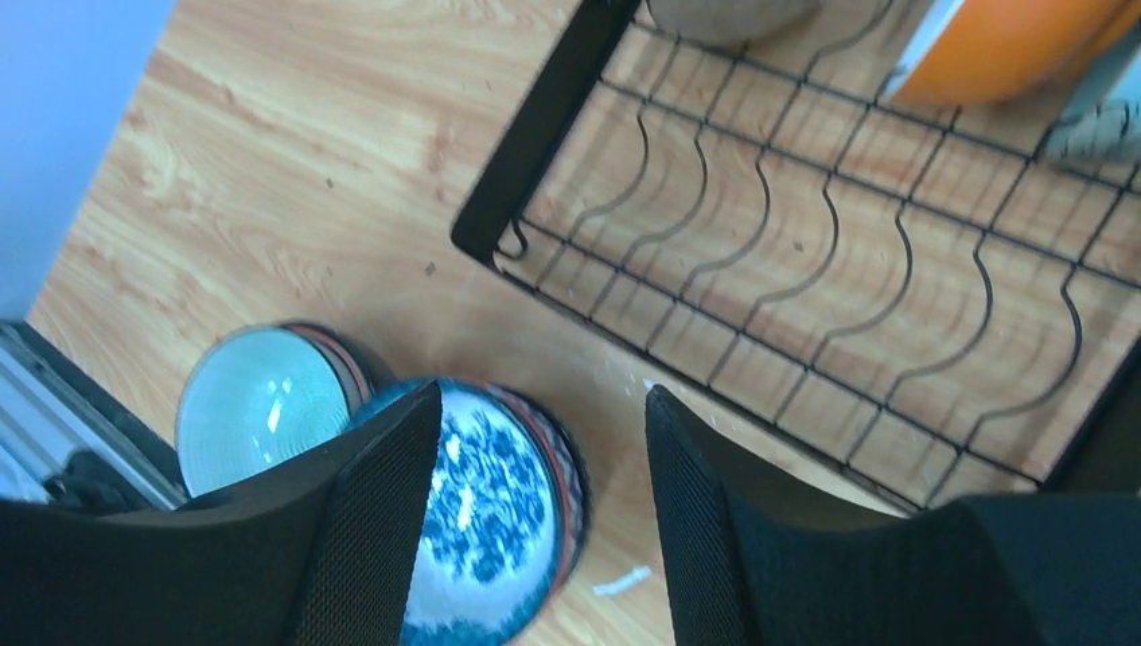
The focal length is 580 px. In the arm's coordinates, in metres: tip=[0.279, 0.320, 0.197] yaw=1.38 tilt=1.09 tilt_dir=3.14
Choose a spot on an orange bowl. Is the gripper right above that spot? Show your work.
Orange bowl: at (988, 47)
Where the gripper would land: (667, 413)
Gap right in the image ≈ 0.137 m
Gap up in the image ≈ 0.125 m
Image right, in the arm's axes = (cos(yaw), sin(yaw)) = (cos(1.38), sin(1.38)) = (0.190, 0.982)
Image up, in the arm's axes = (-sin(yaw), cos(yaw)) = (-0.982, 0.190)
Move = gap right × image right + gap up × image up = 0.137 × (0.190, 0.982) + 0.125 × (-0.982, 0.190) = (-0.097, 0.158) m
New position = tip + move = (0.279, 0.320) + (-0.097, 0.158) = (0.182, 0.478) m
Distance to move = √((-0.097)² + 0.158²) = 0.185 m
Lined up (within 0.02 m)? 0.185 ≥ 0.02, so no
